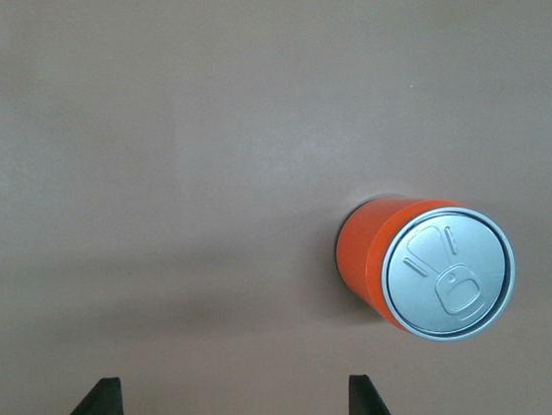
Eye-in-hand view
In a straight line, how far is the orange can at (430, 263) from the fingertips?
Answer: 36.2 centimeters.
